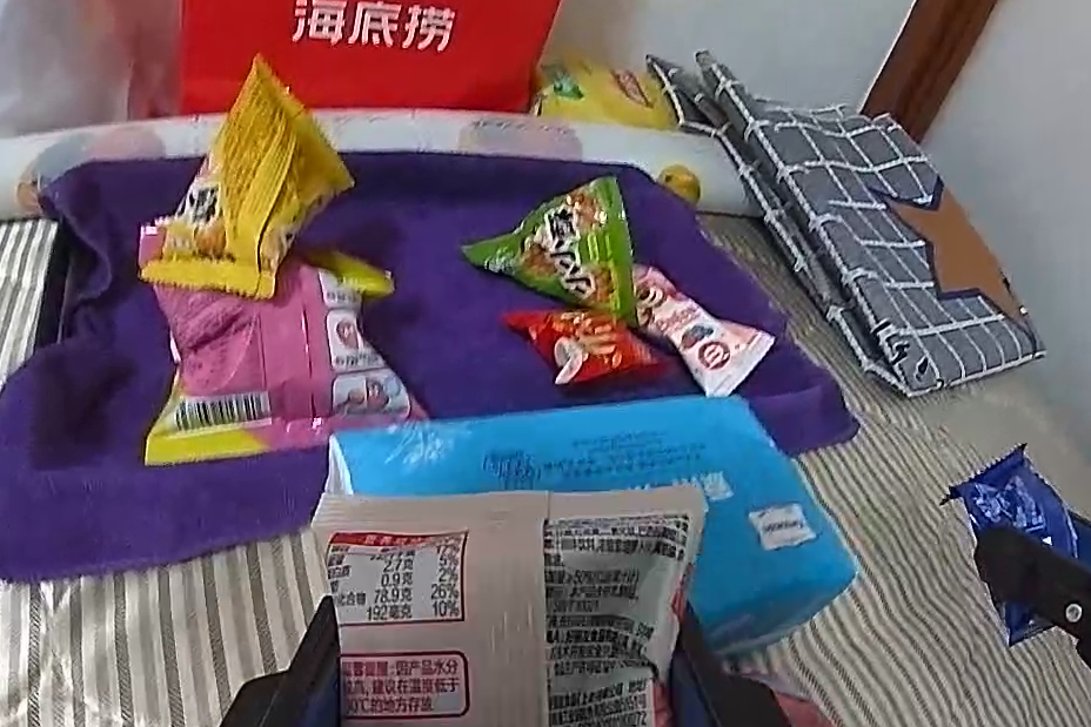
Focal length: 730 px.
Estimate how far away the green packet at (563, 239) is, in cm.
36.5
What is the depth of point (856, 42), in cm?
59.4
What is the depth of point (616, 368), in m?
0.30
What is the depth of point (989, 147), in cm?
56.7
